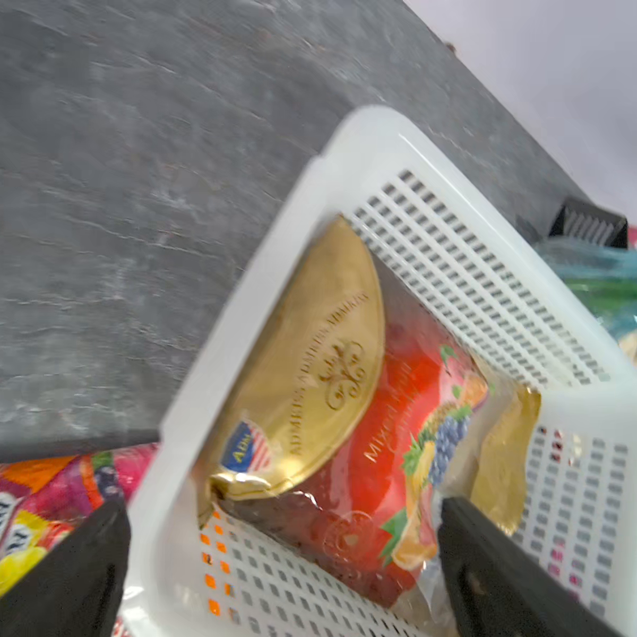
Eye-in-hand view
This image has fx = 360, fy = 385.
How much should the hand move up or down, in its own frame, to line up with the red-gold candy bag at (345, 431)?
The up/down offset of the red-gold candy bag at (345, 431) from the tool axis, in the gripper frame, is 2.6 inches down.
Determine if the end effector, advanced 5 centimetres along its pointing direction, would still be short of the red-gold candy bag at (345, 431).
Yes
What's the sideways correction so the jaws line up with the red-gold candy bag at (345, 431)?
For the red-gold candy bag at (345, 431): 1.6 inches right.
